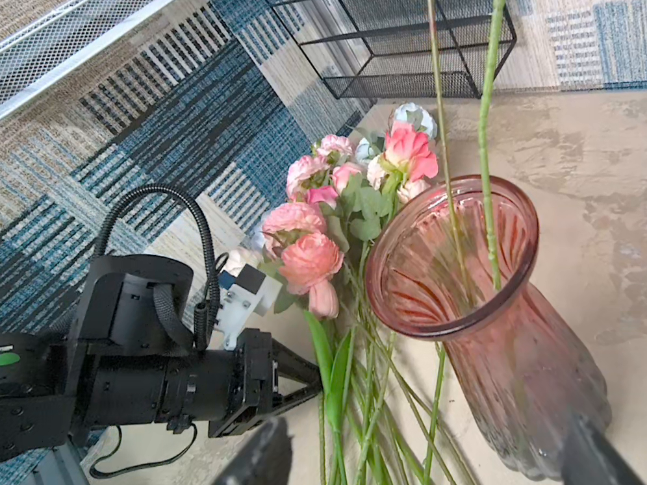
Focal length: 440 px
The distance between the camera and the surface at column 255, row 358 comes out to 16.8 inches.
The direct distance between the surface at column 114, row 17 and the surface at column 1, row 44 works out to 4.8 inches.
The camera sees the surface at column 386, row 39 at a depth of 29.4 inches.
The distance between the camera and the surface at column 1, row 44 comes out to 23.8 inches.
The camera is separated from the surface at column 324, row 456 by 17.9 inches.
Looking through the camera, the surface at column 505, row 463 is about 12.9 inches away.
